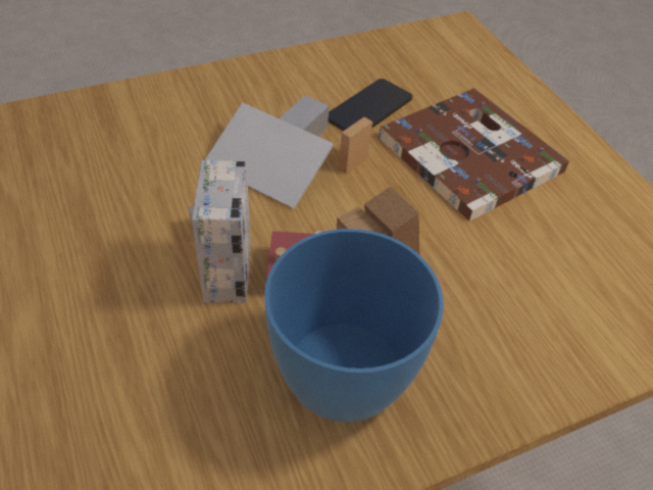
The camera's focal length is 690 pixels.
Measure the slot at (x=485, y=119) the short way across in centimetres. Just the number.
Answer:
2.4
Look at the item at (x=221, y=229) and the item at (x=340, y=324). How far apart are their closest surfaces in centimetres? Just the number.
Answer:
6.1
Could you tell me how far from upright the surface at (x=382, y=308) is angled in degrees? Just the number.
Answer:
14
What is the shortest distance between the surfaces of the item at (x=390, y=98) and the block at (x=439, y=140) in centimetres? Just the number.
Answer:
2.1
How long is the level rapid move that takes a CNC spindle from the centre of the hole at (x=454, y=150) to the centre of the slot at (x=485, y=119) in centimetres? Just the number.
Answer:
9.5
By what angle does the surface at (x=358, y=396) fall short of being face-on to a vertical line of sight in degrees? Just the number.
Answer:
84
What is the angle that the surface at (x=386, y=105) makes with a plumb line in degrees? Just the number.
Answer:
90
